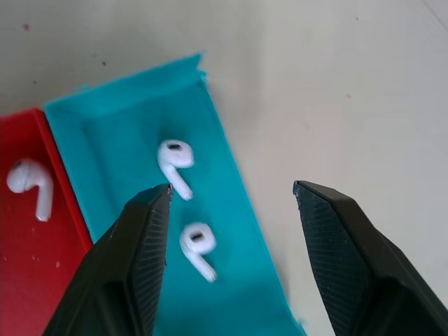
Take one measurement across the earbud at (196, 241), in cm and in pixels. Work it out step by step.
True size ≈ 2.7 cm
Opposite edges: (196, 222), (198, 271)
Size in pixels = √((198 − 196)² + (271 − 222)²) = 49 px
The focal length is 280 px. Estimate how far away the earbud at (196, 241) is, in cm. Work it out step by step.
Distance from the camera = focal length × true size ÷ size in pixels = 280 × 2.7 ÷ 49 = 15.4 cm
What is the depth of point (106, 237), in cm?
6.8
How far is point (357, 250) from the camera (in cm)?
6.3
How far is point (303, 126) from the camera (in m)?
0.173
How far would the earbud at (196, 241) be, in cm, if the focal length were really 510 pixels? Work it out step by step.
Distance from the camera = focal length × true size ÷ size in pixels = 510 × 2.7 ÷ 49 = 28.1 cm
